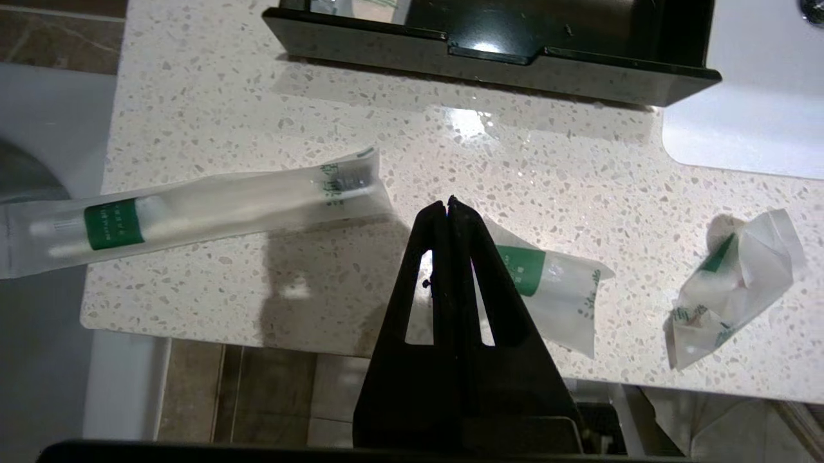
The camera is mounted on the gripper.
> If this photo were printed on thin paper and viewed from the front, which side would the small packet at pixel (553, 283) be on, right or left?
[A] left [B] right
B
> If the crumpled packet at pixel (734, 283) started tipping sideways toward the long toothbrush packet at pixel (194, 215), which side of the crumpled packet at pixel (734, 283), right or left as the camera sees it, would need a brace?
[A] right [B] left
B
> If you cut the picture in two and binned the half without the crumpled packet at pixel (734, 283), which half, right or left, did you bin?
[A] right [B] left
B
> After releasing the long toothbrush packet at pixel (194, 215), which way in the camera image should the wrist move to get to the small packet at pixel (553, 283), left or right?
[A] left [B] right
B
